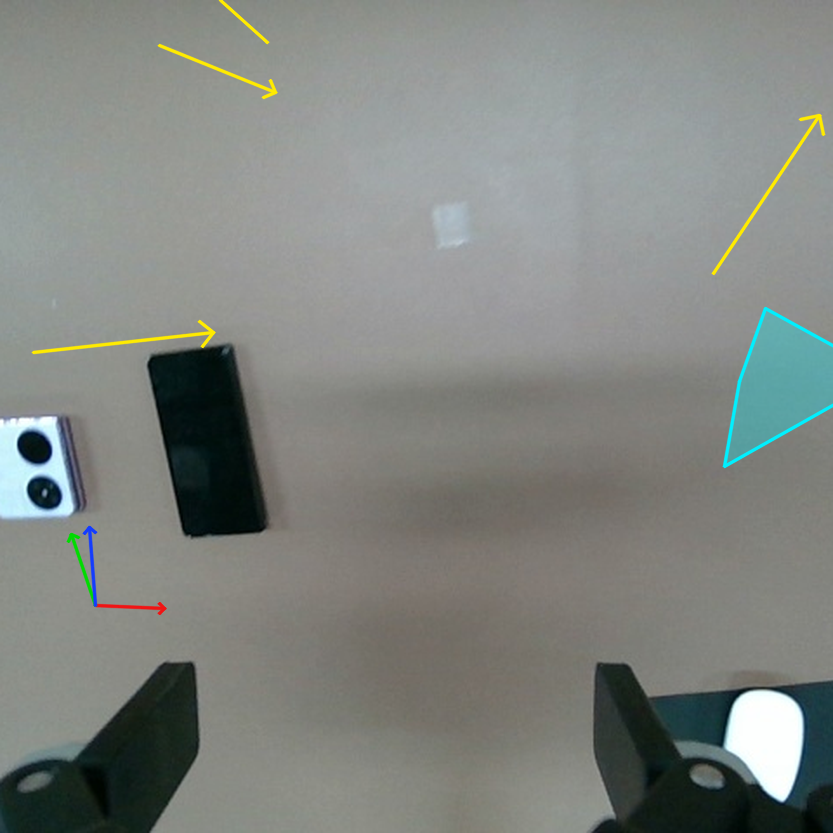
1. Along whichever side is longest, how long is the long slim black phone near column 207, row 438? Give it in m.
0.156 metres
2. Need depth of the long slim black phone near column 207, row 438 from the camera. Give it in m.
0.545 metres
